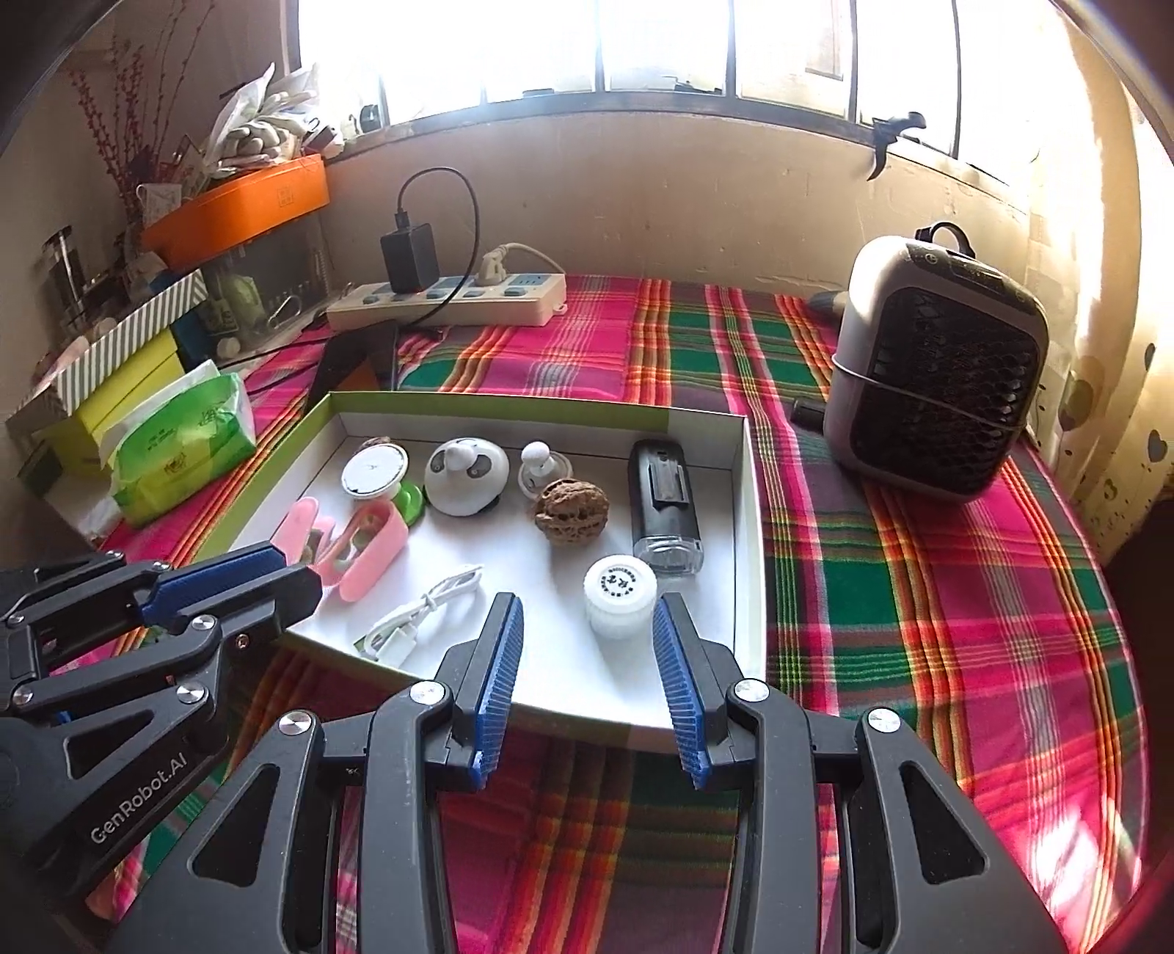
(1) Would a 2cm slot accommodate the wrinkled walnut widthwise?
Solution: no
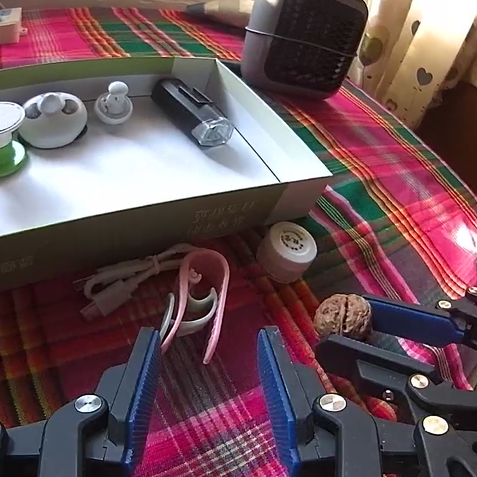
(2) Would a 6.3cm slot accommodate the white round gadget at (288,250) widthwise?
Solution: yes
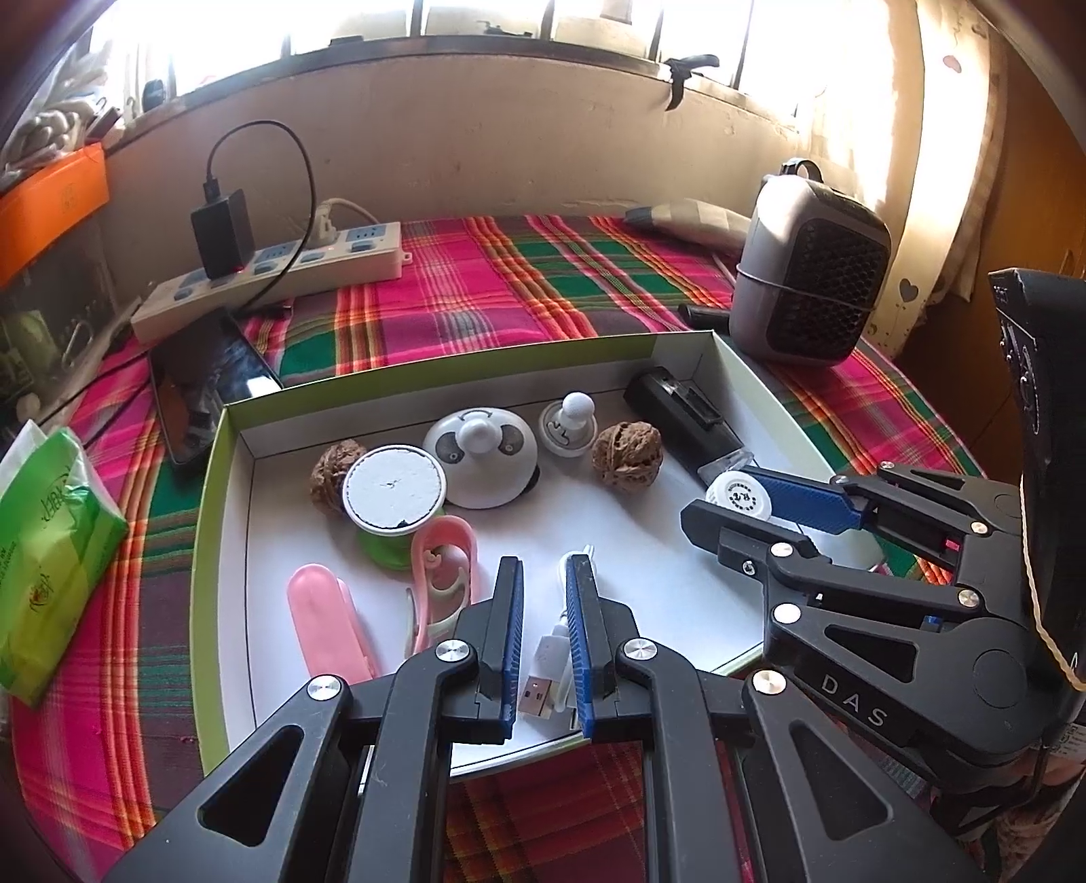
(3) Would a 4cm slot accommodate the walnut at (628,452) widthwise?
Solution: yes
